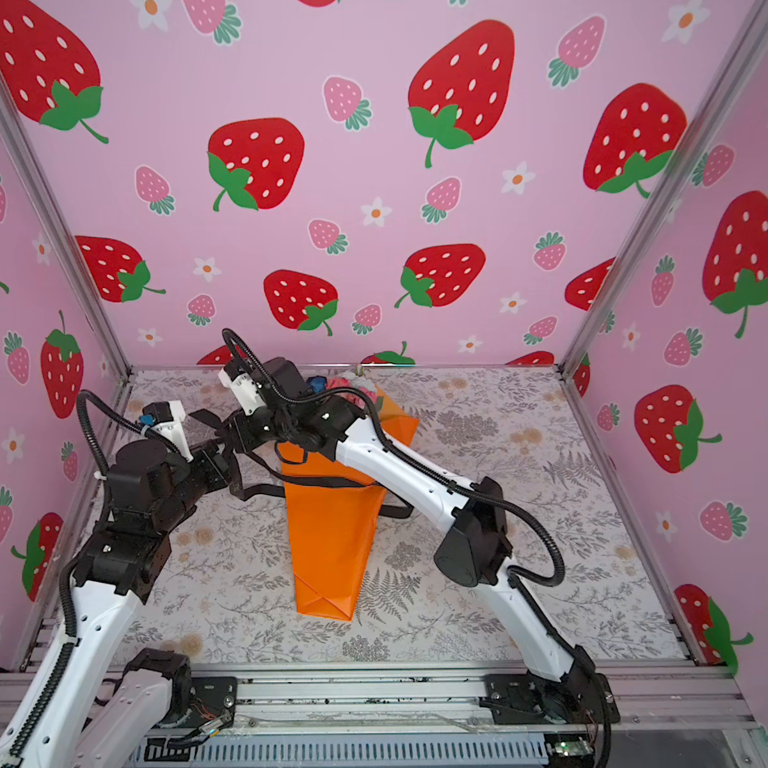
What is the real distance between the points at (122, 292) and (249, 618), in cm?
78.3
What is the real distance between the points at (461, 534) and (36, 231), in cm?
96.5
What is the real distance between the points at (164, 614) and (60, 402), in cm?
49.8
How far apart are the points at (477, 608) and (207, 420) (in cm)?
59.9
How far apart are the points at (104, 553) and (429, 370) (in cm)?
93.6
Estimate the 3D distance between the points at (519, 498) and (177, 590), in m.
0.718
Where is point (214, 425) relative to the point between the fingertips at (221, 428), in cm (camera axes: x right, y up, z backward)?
-1.3, 0.5, 0.0
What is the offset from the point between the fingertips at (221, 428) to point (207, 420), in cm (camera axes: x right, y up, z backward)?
-2.7, 1.5, -0.5
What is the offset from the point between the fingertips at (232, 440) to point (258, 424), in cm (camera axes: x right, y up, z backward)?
4.1, 2.4, -0.4
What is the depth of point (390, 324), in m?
1.179
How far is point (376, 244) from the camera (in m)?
1.019
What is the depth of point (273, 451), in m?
0.773
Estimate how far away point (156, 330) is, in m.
1.192
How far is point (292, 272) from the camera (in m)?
1.061
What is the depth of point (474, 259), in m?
1.047
